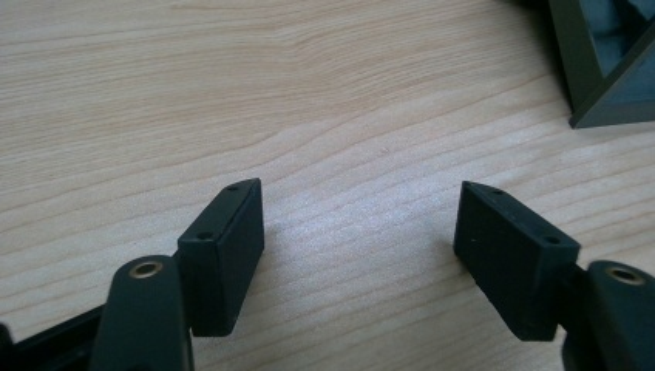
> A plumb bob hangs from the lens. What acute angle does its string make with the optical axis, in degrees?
28°
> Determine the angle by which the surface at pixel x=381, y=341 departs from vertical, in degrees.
90°
